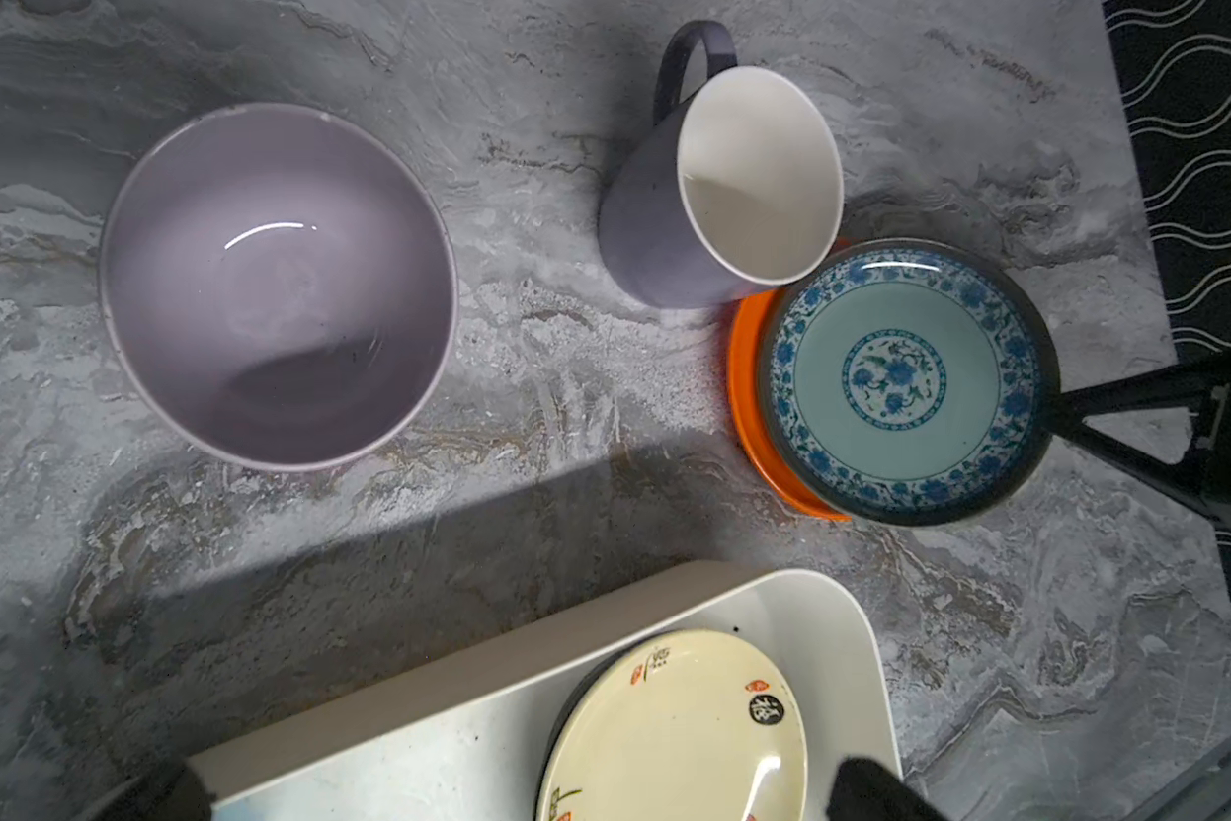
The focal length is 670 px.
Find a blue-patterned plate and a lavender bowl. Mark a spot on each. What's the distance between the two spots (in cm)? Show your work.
Blue-patterned plate: at (907, 362), depth ≈ 37.1 cm
Lavender bowl: at (275, 246), depth ≈ 27.3 cm
Offset across the image ≈ 31.9 cm
Depth offset = 37.1 − 27.3 = 9.8 cm
Straight-line distance = √(offset across the image² + depth offset²) = √(31.9² + 9.8²) = 33.4 cm
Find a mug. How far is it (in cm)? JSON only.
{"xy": [723, 205], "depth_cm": 35.3}
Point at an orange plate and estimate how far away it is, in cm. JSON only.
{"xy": [736, 349], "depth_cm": 35.7}
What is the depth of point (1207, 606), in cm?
50.7
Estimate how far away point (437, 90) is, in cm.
32.8
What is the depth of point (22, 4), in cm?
27.1
